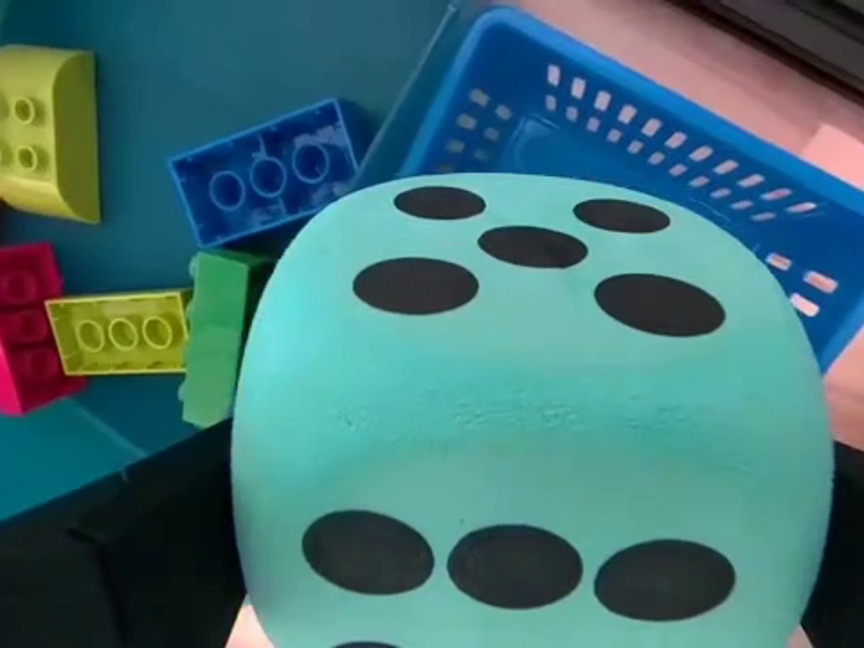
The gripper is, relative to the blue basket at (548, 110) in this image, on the left.
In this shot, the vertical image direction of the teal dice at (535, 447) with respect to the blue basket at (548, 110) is down.
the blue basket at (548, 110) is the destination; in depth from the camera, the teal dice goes farther
